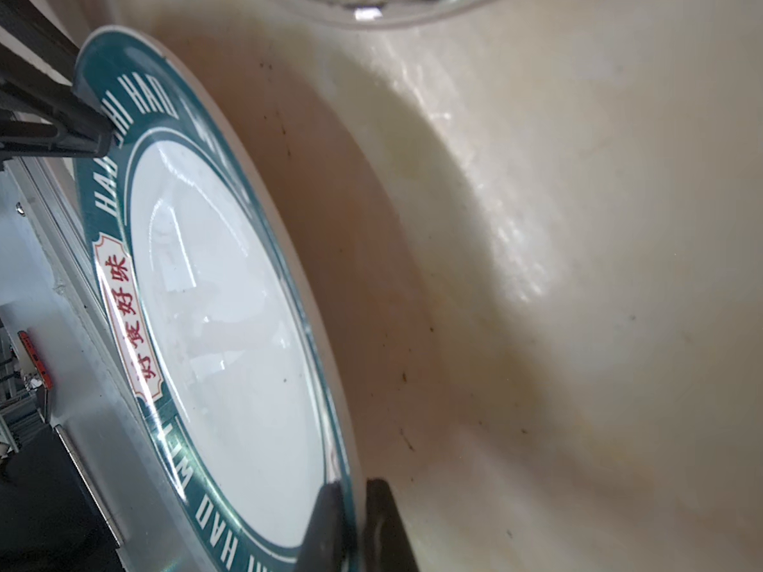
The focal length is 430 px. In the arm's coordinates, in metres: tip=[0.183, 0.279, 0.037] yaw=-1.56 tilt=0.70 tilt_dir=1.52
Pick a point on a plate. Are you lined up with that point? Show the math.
Plate: at (223, 344)
Spot straight below the gripper: (414, 429)
Error right in the picture: about -0.074 m
Error up in the picture: about -0.004 m
Picture right, in the arm's axes = (cos(yaw), sin(yaw)) = (cos(-1.56), sin(-1.56)) = (0.011, -1.000)
Picture up, in the arm's axes = (-sin(yaw), cos(yaw)) = (1.000, 0.011)
Move = error right * picture right + error up * picture up = -0.074 * (0.011, -1.000) + (-0.004) * (1.000, 0.011) = (-0.005, 0.074) m
Target = tip + move = (0.183, 0.279) + (-0.005, 0.074) = (0.178, 0.353) m
Length of the move = sqrt((-0.005)^2 + 0.074^2) = 0.074 m
Lined up (within 0.02 m)? 0.074 >= 0.02, so no
